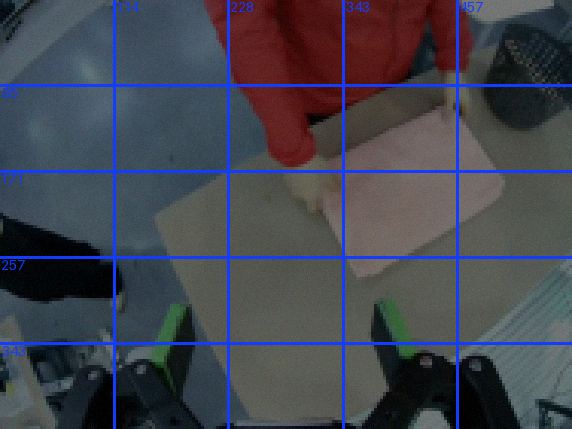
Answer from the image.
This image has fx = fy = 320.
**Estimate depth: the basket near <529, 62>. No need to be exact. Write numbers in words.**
Twenty-five inches

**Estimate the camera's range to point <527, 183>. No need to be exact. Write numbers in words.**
Twenty-six inches

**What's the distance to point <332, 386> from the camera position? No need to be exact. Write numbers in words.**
Twenty-four inches

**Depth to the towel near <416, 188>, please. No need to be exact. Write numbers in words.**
Twenty-six inches

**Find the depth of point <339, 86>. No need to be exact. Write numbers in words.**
Twenty-six inches

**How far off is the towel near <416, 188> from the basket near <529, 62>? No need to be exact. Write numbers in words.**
Twenty-one inches

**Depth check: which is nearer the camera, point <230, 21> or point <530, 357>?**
Point <230, 21>

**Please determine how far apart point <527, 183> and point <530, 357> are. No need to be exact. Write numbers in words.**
Nineteen inches

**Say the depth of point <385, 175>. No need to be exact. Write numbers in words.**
Twenty-six inches

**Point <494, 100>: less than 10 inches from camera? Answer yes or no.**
No

